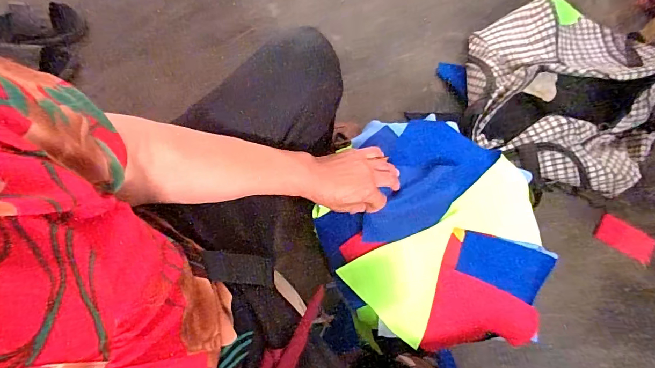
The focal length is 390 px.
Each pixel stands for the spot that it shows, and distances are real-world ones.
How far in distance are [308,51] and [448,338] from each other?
17.64 inches

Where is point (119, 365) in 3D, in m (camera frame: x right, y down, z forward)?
(-0.131, 0.114, 0.240)

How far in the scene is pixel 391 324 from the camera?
537 mm

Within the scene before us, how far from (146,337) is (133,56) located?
0.93 meters

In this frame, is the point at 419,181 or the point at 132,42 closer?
the point at 419,181

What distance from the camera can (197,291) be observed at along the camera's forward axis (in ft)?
1.20

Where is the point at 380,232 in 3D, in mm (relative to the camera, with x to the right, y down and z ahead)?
(77, 70, 564)

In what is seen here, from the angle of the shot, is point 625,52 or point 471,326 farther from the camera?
point 625,52

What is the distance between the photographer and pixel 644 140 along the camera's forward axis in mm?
900

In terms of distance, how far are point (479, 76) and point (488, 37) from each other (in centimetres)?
13.0

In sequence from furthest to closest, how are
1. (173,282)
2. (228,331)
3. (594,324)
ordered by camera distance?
(594,324)
(228,331)
(173,282)

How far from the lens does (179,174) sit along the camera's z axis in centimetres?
38.7

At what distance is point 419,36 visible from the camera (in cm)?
102.2

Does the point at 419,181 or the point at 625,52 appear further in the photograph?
the point at 625,52

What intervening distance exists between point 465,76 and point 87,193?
35.64 inches

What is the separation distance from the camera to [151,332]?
10.84 inches

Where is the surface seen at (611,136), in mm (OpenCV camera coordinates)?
(656, -109, 911)

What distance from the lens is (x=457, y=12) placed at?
1.03 metres

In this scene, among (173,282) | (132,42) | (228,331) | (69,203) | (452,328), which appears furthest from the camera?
(132,42)

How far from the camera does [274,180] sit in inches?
17.38

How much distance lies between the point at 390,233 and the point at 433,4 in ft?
2.45

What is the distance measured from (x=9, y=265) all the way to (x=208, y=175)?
0.724 ft

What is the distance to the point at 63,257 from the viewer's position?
0.23 metres
